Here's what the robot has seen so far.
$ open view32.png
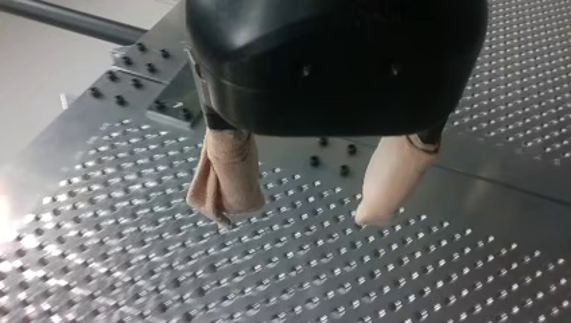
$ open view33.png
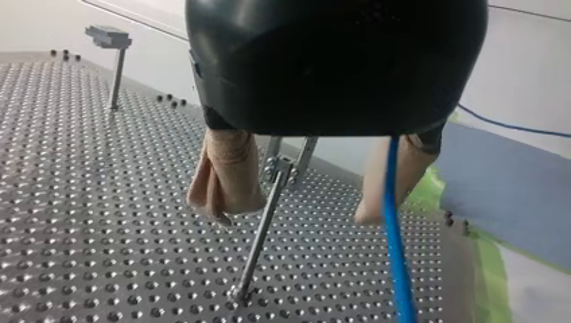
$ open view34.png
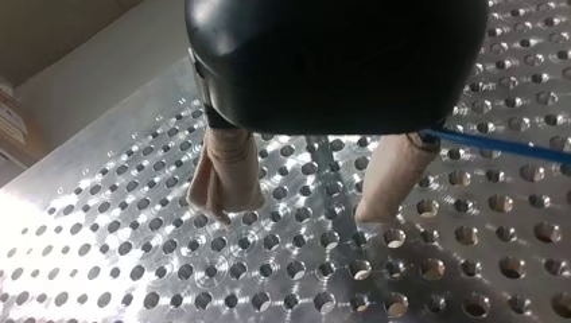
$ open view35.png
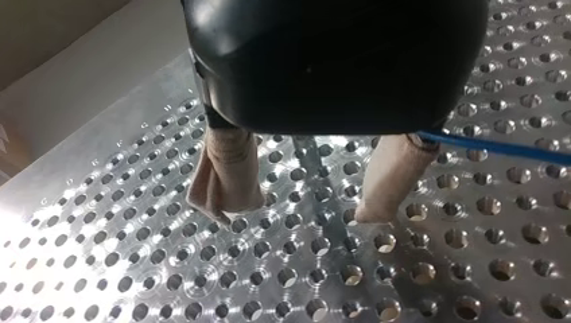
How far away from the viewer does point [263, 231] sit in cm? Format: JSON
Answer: {"answer_cm": 19.8}
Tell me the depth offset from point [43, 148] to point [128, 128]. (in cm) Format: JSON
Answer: {"answer_cm": -131.0}
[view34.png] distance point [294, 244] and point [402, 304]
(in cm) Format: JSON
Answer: {"answer_cm": 5.5}
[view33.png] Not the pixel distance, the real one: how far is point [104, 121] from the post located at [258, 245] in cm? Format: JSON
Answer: {"answer_cm": 36.5}
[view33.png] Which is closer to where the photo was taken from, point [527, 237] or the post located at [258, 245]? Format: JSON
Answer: {"answer": "post located at [258, 245]"}
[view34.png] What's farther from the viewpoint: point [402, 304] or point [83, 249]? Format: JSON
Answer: {"answer": "point [83, 249]"}
